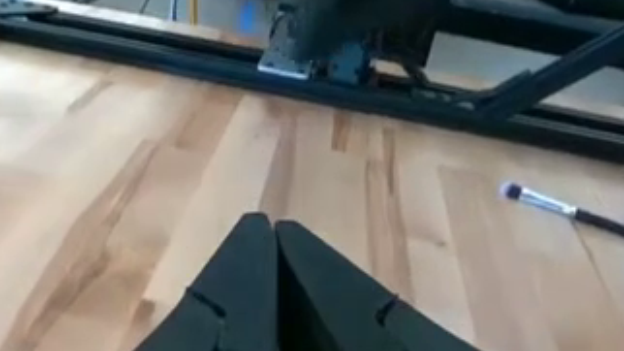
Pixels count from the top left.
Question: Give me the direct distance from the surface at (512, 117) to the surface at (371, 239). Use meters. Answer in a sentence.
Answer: As the crow flies, the surface at (512, 117) to the surface at (371, 239) is 0.26 m.

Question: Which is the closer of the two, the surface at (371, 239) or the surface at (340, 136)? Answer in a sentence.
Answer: Comparing how far the surface at (371, 239) and the surface at (340, 136) are from the camera, the nearer is the surface at (371, 239).

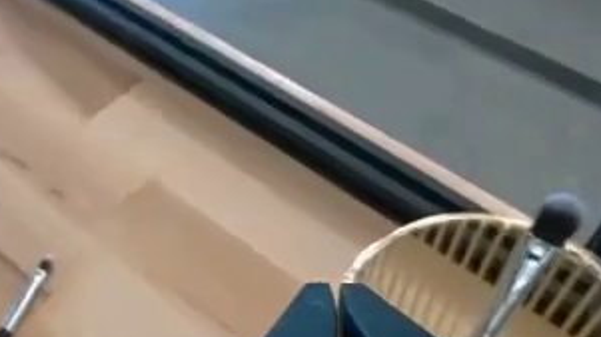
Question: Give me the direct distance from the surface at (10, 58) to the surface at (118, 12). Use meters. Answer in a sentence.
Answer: As the crow flies, the surface at (10, 58) to the surface at (118, 12) is 0.07 m.

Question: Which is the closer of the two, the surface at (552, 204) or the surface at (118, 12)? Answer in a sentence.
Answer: Comparing how far the surface at (552, 204) and the surface at (118, 12) are from the camera, the nearer is the surface at (552, 204).

